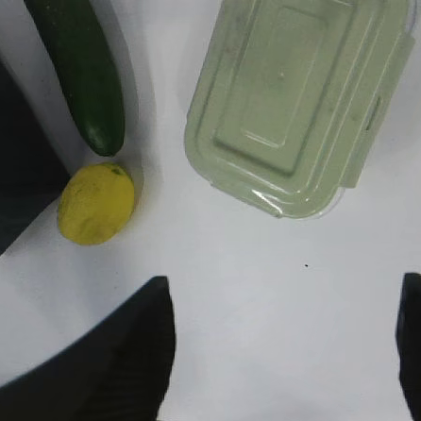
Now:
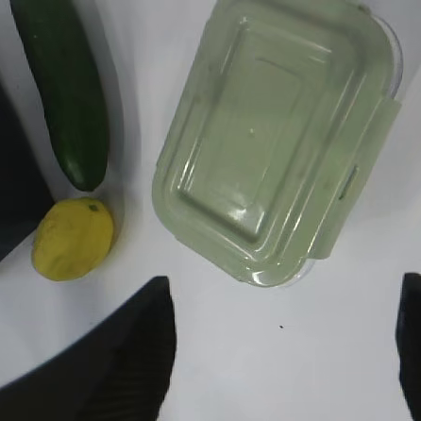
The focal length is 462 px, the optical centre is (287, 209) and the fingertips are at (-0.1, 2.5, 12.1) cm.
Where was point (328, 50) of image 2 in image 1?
out of view
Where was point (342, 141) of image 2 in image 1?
[368, 75]
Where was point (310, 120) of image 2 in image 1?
[337, 58]
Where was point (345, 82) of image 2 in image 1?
[368, 19]
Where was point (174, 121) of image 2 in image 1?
[202, 73]
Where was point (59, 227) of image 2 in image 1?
[85, 190]
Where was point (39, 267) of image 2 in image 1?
[67, 232]
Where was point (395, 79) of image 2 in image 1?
[411, 16]
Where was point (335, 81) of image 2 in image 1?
[358, 20]
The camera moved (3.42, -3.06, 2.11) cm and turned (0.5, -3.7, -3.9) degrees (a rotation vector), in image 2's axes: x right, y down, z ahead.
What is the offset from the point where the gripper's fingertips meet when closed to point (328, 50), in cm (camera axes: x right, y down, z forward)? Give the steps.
Same point in image 1: out of view, so can't triangulate
Depth ≈ 20.3 cm
Right of the camera = (x − centre x) × depth / focal length = (328 − 287) × 20.3 / 462 = 1.8 cm
Down from the camera = (y − centre y) × depth / focal length = (50 − 209) × 20.3 / 462 = -7.0 cm
From the fingertips = (right, down, depth) − fingertips = (1.8, -7.0, 20.3) − (-0.1, 2.5, 12.1) = (1.9, -9.5, 8.2) cm
Would closing now pinch that exact spot? no
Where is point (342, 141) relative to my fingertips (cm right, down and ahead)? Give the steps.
Same point in image 1: (368, 75)
Lens distortion: small
Corrected for the turn = (368, 75) rotated by (-0.5, 3.7, 3.9) degrees = (408, 84)
Disparity in x = 408 − 342 = 66 px
Pixels from centre = 408 − 287 = 121 px
Depth = (focal length × move right − pixels from centre × move ahead) / disparity = (462 × 3.42 − 121 × 2.11) / 66 = (1580.04 − 255.31) / 66 = 1324.73 / 66 = 20.1 cm
Right of the camera = (x − centre x) × depth / focal length = (342 − 287) × 20.1 / 462 = 2.4 cm
Down from the camera = (y − centre y) × depth / focal length = (141 − 209) × 20.1 / 462 = -3.0 cm
From the fingertips = (right, down, depth) − fingertips = (2.4, -3.0, 20.1) − (-0.1, 2.5, 12.1) = (2.5, -5.5, 8.0) cm
Would closing now pinch that exact spot? no
